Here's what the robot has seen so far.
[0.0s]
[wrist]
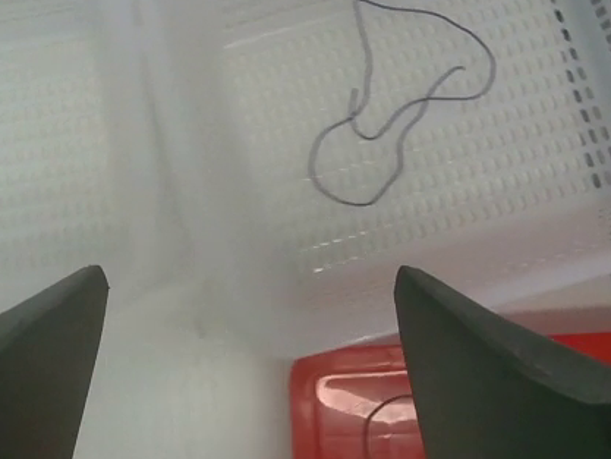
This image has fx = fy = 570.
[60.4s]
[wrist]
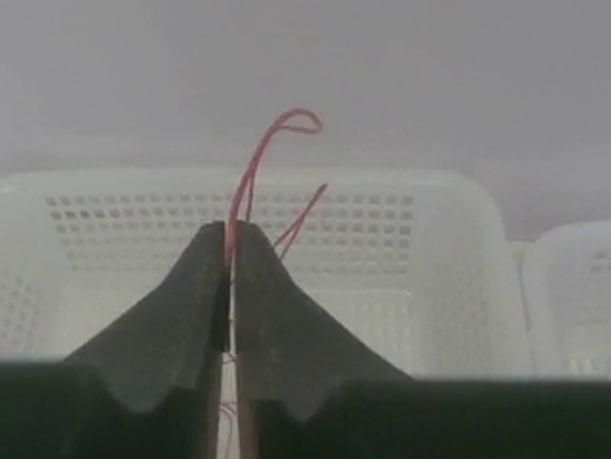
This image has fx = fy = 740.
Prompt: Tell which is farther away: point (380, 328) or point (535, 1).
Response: Point (380, 328)

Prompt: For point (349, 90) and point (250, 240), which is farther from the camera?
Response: Point (349, 90)

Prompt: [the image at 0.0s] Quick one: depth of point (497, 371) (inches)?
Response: 3.6 inches

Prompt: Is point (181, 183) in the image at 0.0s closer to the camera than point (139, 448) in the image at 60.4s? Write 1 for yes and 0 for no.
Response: 0

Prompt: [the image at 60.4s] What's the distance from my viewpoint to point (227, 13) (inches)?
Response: 15.4 inches

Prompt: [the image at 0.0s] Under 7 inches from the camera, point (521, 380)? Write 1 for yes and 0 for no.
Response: 1

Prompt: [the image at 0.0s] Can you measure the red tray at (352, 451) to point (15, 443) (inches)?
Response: 12.7 inches

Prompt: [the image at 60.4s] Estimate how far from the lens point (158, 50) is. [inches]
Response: 16.6 inches

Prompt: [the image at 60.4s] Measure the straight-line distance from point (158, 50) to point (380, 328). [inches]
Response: 10.1 inches

